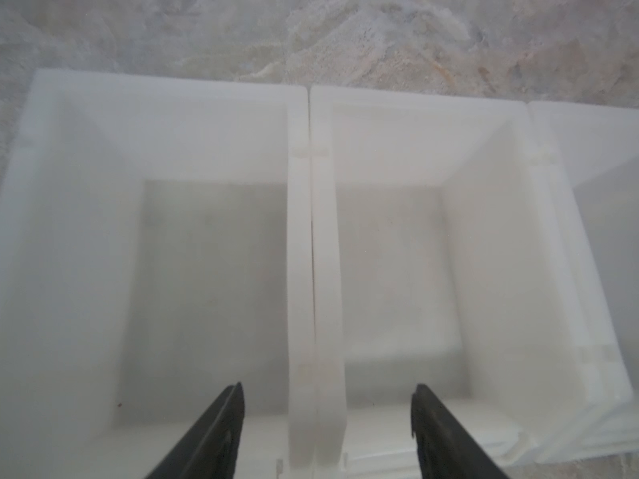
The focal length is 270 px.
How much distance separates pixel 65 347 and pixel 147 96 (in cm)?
11.2

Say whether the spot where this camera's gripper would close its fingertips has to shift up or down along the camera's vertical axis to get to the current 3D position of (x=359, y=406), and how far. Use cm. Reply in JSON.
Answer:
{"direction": "down", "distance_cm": 4.5}

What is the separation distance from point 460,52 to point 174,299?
0.324 m

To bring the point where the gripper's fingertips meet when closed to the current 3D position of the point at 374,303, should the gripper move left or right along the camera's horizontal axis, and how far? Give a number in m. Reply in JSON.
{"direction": "right", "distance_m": 0.036}

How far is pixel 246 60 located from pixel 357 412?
0.267m

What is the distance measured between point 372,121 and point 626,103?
318 mm

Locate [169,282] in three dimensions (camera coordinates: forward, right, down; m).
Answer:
(0.177, -0.096, 0.026)

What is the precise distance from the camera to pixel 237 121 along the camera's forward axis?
0.143m

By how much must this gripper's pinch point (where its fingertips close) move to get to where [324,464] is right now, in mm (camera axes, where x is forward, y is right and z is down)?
(18, 0, 35)

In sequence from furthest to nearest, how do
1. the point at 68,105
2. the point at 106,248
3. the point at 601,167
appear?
the point at 601,167, the point at 106,248, the point at 68,105

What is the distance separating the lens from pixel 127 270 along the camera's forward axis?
170 millimetres

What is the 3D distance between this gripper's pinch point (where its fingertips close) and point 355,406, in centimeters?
8.8

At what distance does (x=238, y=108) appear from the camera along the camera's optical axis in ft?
0.444

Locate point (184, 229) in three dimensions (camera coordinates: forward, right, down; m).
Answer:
(0.186, -0.091, -0.006)

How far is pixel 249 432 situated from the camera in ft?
0.465

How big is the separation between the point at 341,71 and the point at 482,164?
5.85 inches

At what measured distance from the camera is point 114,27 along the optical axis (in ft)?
0.765

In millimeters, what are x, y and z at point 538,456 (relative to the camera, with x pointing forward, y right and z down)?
(136, 115, 107)

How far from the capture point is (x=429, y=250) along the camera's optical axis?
0.200 meters

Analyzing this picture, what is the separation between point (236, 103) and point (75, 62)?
0.188 m

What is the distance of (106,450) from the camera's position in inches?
5.10

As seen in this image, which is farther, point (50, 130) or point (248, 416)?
point (248, 416)

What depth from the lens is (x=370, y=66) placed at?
24.8 cm

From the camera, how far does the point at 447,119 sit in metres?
0.145

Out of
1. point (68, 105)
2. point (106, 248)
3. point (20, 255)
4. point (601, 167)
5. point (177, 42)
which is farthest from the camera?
point (177, 42)

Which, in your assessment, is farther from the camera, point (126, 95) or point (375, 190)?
point (375, 190)
